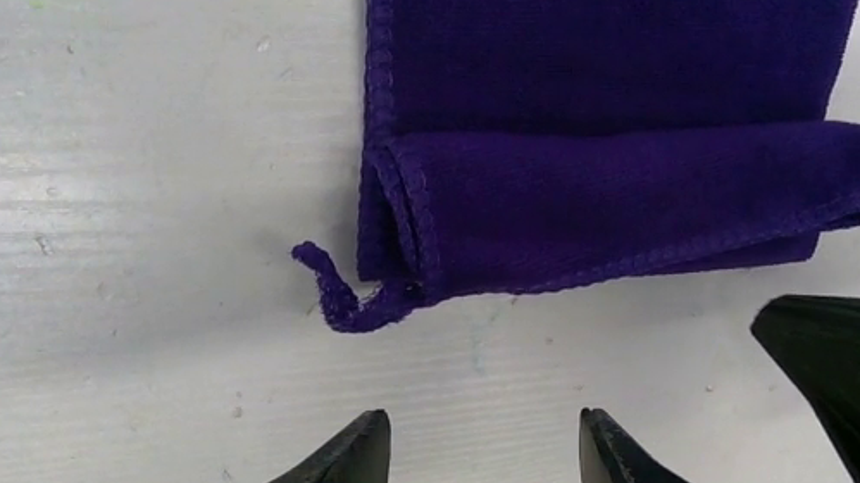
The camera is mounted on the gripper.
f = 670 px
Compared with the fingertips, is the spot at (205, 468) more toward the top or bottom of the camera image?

Bottom.

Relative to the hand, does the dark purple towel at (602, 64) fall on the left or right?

Right.

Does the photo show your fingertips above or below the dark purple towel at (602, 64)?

Below.

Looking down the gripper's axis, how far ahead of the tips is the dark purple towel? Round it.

9 cm.

